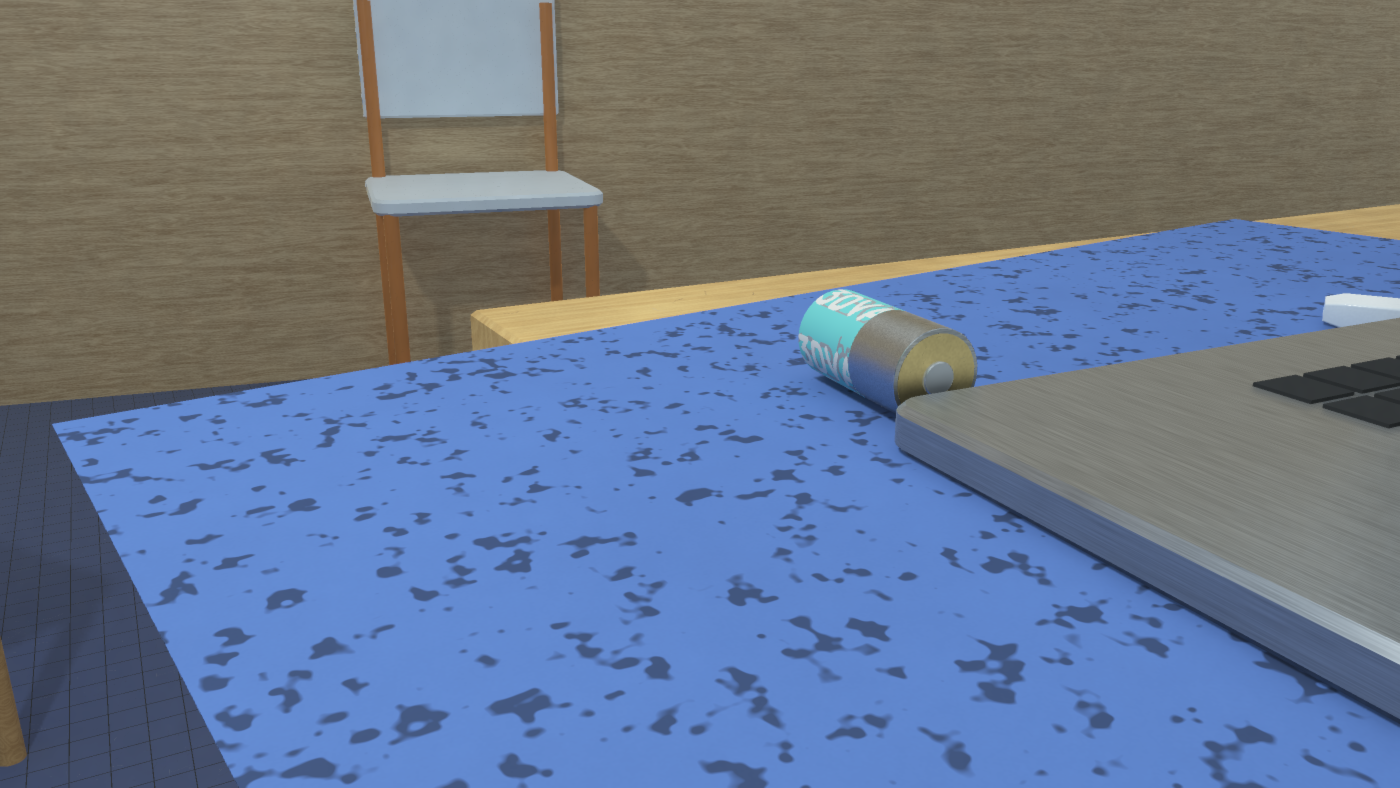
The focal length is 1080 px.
Prompt: For this photo, is point x=1375, y=694 or point x=1308, y=378 closer to the camera?
Response: point x=1375, y=694

Prompt: At what distance from the camera does the battery located at x=883, y=349 appear in millimeters?
Response: 276

Prompt: Answer this for the image: point x=6, y=719 closer to the camera than point x=171, y=269? Answer yes or no.
Response: Yes

Prompt: Would you say point x=314, y=297 is behind point x=838, y=329, depth-wise, from the camera's view? Answer yes or no.
Response: Yes

Prompt: For this image, determine the depth of point x=419, y=452. I need it in millimeters.
Response: 260

